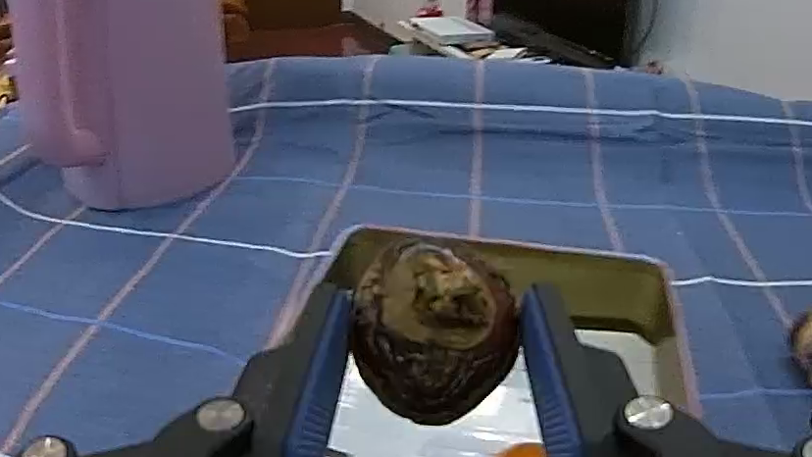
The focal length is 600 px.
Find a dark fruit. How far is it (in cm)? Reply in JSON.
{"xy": [437, 334], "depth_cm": 11.2}
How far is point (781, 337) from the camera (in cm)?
26.7
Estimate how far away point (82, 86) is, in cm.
33.3
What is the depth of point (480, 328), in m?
0.114
